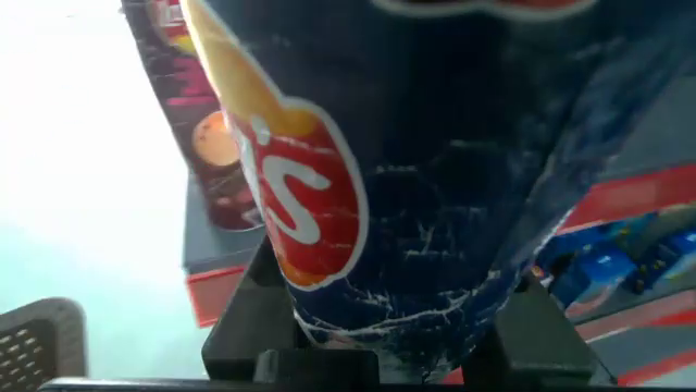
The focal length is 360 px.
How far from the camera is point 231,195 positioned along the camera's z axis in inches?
8.43

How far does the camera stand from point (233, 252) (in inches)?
9.25

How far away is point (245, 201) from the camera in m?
0.222
